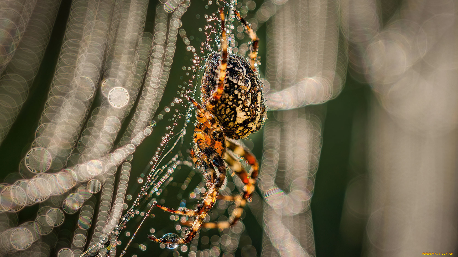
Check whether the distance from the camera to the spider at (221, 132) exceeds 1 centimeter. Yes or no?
yes
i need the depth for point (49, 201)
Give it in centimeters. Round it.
About 4 centimeters.
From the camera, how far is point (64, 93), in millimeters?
Its depth is about 35 millimeters.
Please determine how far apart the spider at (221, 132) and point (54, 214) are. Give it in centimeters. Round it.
About 3 centimeters apart.
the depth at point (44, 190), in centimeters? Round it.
I'd estimate 4 centimeters.
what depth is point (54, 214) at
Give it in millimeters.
Point (54, 214) sits about 38 millimeters away.
